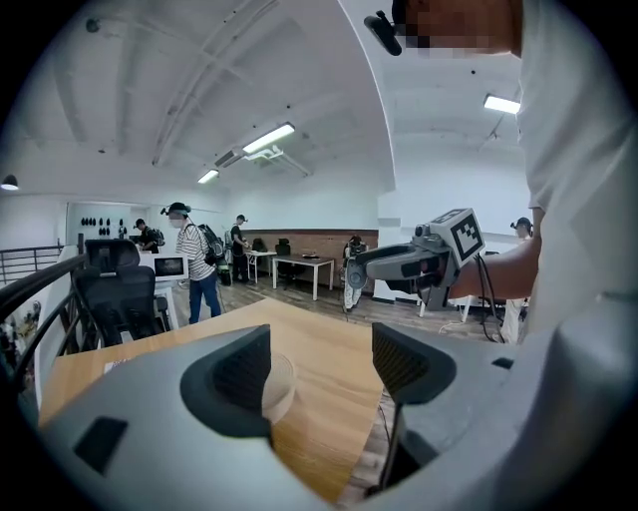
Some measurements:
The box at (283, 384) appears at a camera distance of 0.9 ft.
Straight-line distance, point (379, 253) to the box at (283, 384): 1.2 ft.
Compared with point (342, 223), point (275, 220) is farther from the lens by 2.8 ft.
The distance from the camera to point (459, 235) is 0.5 ft.
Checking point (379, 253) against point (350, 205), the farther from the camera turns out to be point (350, 205).
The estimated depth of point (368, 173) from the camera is 9.7 ft.
